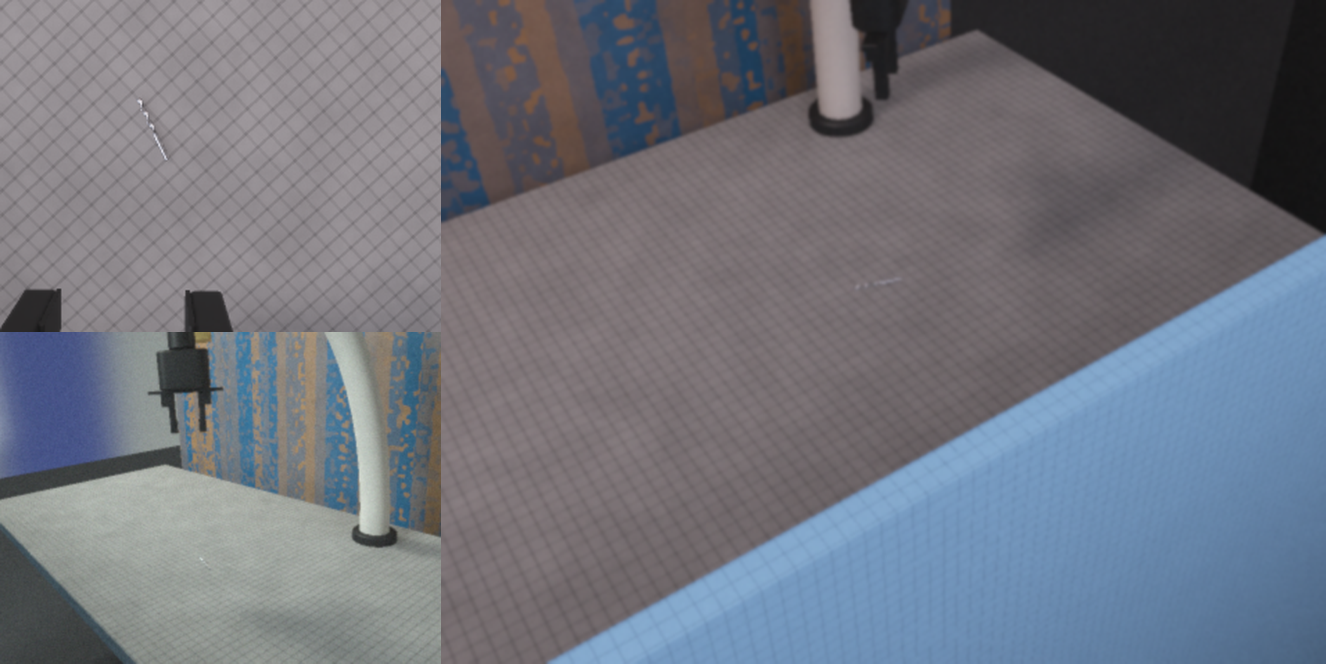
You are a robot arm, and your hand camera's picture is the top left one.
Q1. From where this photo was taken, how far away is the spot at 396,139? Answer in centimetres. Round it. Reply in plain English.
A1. Looks like 43 centimeters.

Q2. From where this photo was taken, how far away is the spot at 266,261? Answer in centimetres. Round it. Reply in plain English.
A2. Looks like 44 centimeters.

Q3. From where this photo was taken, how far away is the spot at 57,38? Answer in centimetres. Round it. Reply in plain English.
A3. Looks like 38 centimeters.

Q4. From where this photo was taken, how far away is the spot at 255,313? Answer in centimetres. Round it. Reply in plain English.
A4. Looks like 45 centimeters.

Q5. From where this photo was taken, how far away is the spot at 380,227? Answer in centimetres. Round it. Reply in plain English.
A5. Looks like 45 centimeters.

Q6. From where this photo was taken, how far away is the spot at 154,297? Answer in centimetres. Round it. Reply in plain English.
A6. Looks like 43 centimeters.

